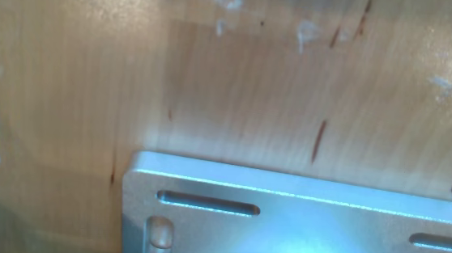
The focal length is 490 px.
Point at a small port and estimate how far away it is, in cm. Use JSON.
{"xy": [185, 200], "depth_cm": 15.5}
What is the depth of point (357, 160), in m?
0.147
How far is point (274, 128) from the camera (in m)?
0.142
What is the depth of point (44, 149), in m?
0.156
